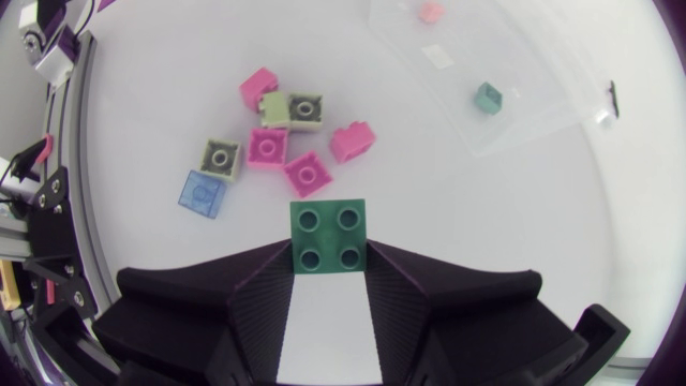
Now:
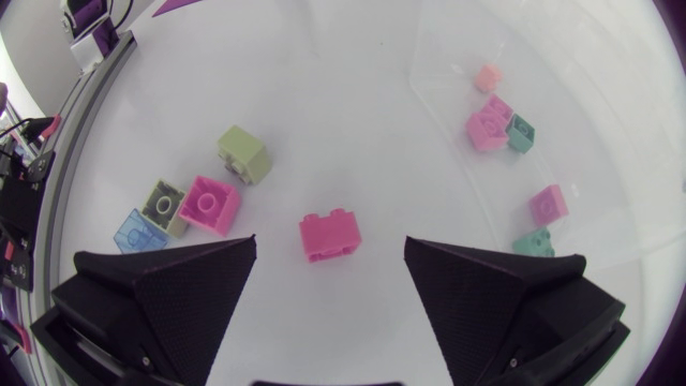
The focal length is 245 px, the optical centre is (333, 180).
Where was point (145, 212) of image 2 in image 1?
[204, 169]
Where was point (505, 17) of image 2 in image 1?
out of view
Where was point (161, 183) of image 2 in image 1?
[211, 142]
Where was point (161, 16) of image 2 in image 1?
[107, 9]
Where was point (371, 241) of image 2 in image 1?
[374, 142]
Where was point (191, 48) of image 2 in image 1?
[165, 28]
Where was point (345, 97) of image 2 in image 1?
[325, 44]
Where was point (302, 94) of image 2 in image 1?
[291, 48]
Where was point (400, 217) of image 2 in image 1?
[388, 122]
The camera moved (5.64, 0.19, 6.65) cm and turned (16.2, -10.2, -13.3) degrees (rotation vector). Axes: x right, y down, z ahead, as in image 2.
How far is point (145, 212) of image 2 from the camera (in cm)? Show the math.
Match in image 1: (204, 169)
Lens distortion: too large to triangulate
Depth by eye: about 13.4 cm
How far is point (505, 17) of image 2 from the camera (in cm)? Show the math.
Match in image 1: out of view, so can't triangulate
Depth by eye: about 43.9 cm
